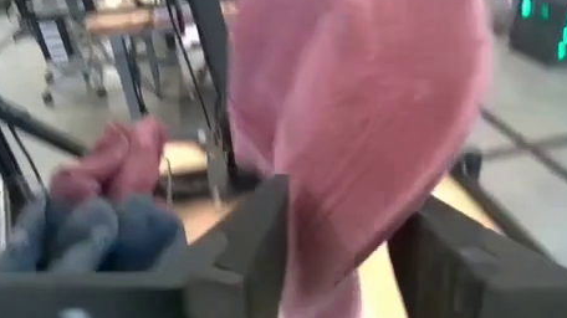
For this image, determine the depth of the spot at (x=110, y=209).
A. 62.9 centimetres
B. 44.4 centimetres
B.
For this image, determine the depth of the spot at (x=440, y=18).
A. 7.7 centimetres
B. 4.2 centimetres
A.
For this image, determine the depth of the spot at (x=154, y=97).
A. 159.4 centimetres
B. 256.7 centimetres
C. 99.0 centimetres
B.
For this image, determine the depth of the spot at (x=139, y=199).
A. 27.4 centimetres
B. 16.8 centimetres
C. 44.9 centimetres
C.
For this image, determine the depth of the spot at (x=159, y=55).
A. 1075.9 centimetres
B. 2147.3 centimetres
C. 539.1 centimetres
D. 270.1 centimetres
D.
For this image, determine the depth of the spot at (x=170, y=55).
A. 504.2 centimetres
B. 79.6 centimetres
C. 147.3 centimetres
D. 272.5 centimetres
D.
